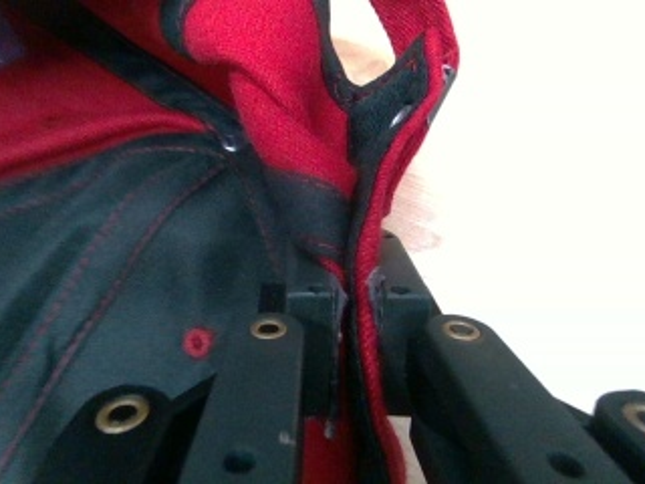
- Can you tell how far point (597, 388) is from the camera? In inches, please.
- 5.1 inches.
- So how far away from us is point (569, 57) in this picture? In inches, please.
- 7.1 inches.
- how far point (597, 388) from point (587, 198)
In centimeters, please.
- 6.3 centimeters.
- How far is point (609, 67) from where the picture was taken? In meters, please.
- 0.178 meters.
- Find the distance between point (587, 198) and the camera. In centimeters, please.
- 15.4 centimeters.
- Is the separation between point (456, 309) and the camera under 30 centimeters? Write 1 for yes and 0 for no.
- 1
